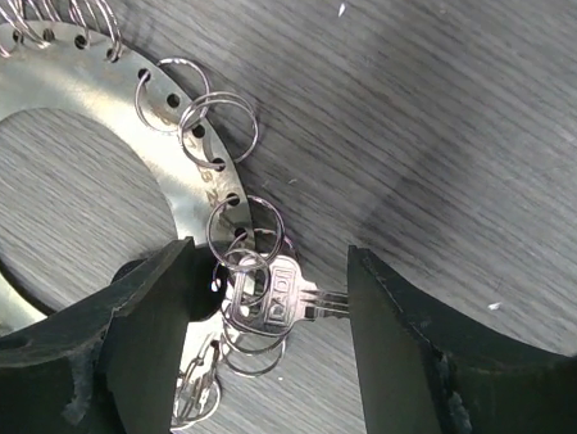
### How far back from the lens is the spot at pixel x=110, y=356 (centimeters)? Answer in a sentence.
The spot at pixel x=110, y=356 is at a depth of 7.8 cm.

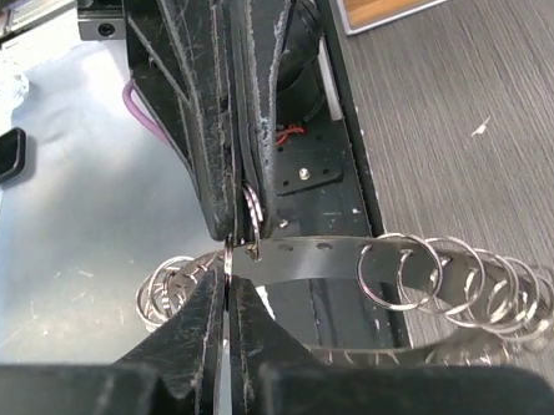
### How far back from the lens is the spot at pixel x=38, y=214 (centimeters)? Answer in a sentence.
The spot at pixel x=38, y=214 is at a depth of 59.0 cm.

